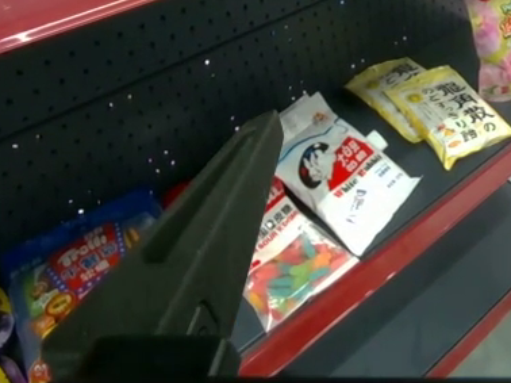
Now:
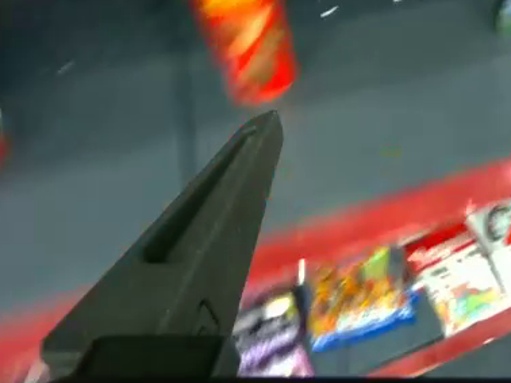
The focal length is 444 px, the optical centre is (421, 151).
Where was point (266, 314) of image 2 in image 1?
out of view
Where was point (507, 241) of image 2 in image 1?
[333, 183]
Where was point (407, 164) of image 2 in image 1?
out of view
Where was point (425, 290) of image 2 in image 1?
hidden
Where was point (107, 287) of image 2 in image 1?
on the gripper
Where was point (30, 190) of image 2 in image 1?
out of view
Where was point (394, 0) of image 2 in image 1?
out of view
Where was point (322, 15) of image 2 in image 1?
out of view
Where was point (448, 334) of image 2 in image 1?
[269, 328]
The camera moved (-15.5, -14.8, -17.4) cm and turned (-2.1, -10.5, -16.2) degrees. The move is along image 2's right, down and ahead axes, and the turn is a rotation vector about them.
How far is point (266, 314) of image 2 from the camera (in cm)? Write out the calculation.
In image 1: out of view, so can't triangulate
Depth by eye ≈ 66.7 cm
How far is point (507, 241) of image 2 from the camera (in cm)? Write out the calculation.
In image 1: (333, 183)
Lens distortion: small
With the camera's turn undone = (333, 183) rotated by (2.1, 10.5, 16.2) degrees = (411, 152)
Shift in x = 411 − 507 = -96 px
Pixels from centre = 411 − 421 = -10 px
Depth = (focal length × move right − pixels from centre × move ahead) / shift = (444 × (-15.5) − (-10) × (-17.4)) / (-96) = (-6882 − 174) / (-96) = -7056 / (-96) = 73.5 cm
